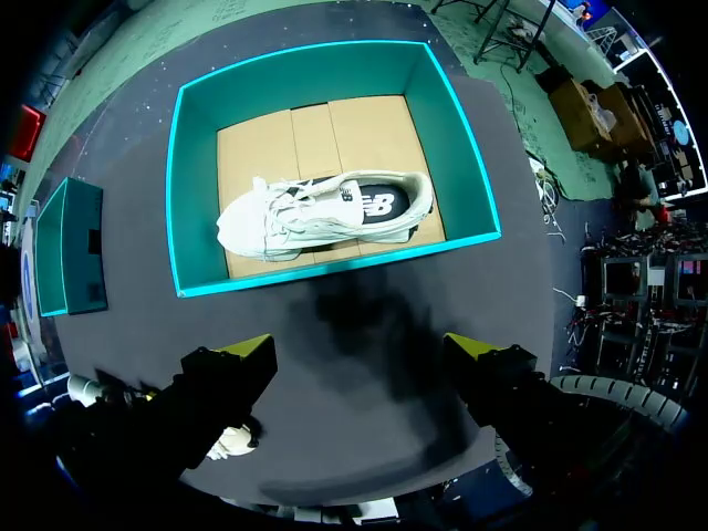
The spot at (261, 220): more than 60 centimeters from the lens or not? no
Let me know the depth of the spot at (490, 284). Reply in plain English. About 37.8 centimeters from the camera.
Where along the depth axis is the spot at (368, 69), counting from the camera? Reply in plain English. That's 28.3 centimeters.
